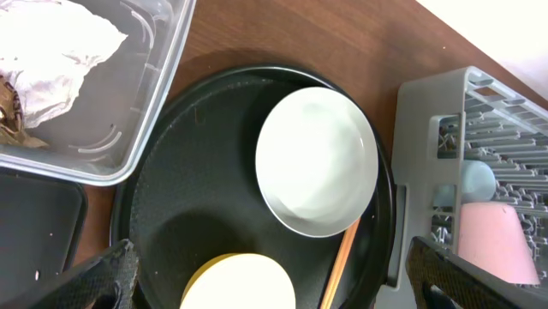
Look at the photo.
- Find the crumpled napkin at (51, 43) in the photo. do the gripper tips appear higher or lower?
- lower
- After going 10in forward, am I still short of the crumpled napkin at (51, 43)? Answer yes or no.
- no
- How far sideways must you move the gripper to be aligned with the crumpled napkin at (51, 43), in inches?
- left 7.0in
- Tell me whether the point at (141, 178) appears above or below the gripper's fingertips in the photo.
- above
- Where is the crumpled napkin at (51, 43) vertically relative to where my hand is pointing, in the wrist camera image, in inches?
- up 2.2in
